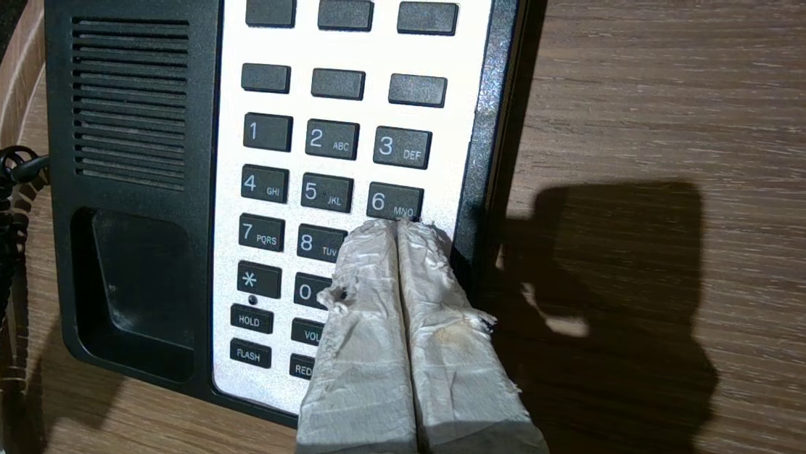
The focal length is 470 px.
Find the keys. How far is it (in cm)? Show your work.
Location: (329, 152)
Edges: (306, 136), (357, 142)
Size in the image = sqrt((357 - 306)^2 + (142 - 136)^2) = 51 px
Physical size: about 1.5 cm
Depth = focal length * physical size / size in the image = 470 * 1.5 / 51 = 13.8 cm
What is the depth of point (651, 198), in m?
0.141
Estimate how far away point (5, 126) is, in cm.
20.3
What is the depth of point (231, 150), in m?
0.142
